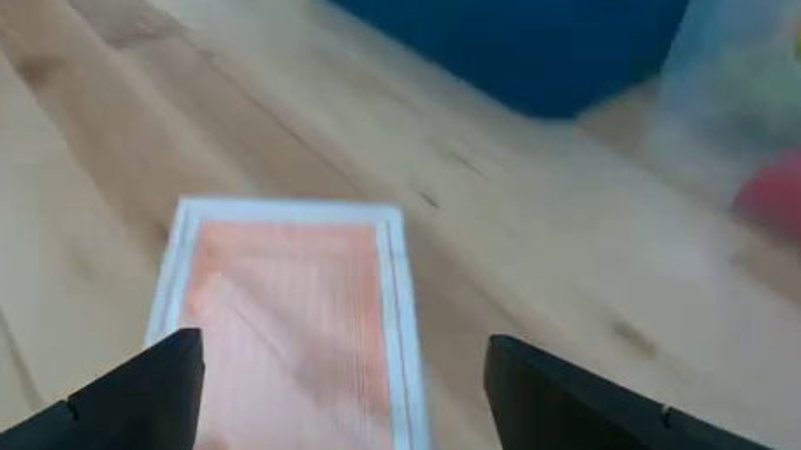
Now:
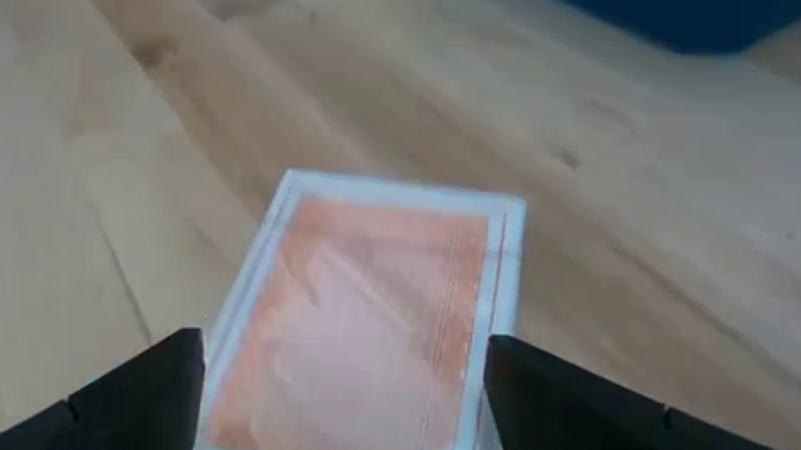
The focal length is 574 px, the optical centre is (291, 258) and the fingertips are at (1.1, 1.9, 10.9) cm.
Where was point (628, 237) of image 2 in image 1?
[479, 271]
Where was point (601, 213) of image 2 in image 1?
[458, 250]
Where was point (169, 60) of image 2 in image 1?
[56, 80]
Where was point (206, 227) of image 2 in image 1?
[88, 252]
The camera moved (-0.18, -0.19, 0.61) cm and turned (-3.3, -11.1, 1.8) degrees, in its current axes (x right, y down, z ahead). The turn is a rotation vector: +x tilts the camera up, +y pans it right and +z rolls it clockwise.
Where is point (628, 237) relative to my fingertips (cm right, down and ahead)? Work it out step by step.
In image 1: (479, 271)
Lens distortion: small, but the shift is too small to rely on once the turn is undone
Depth ~ 15.8 cm
Right of the camera = (x - centre x) * depth / focal length = (628 - 291) * 15.8 / 574 = 9.3 cm
Down from the camera = (y - centre y) * depth / focal length = (237 - 258) * 15.8 / 574 = -0.6 cm
From the fingertips = (right, down, depth) - fingertips = (9.3, -0.6, 15.8) - (1.1, 1.9, 10.9) = (8.2, -2.5, 4.9) cm
Between the fingers? no
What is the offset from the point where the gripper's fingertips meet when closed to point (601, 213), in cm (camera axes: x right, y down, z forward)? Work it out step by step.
In image 1: (458, 250)
Lens distortion: small, but the shift is too small to rely on once the turn is undone
Depth ~ 16.5 cm
Right of the camera = (x - centre x) * depth / focal length = (601 - 291) * 16.5 / 574 = 8.9 cm
Down from the camera = (y - centre y) * depth / focal length = (213 - 258) * 16.5 / 574 = -1.3 cm
From the fingertips = (right, down, depth) - fingertips = (8.9, -1.3, 16.5) - (1.1, 1.9, 10.9) = (7.8, -3.2, 5.6) cm
Between the fingers? no
